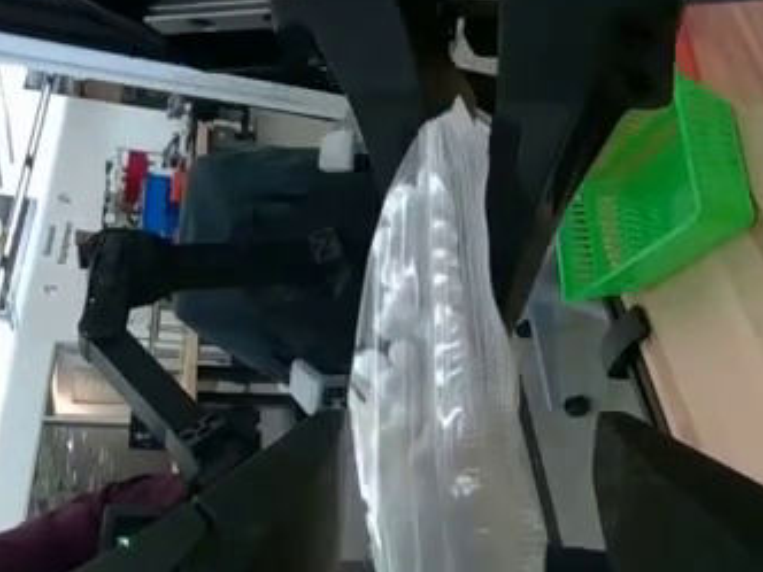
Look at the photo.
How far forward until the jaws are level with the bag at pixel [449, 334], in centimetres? 1.2 centimetres
